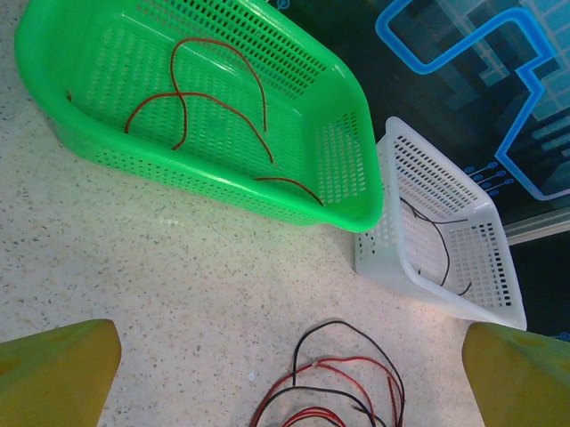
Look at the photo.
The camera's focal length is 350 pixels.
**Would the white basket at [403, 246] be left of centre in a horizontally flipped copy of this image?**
yes

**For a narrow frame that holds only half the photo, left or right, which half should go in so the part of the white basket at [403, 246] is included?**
right

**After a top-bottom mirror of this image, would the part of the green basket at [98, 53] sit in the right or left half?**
left

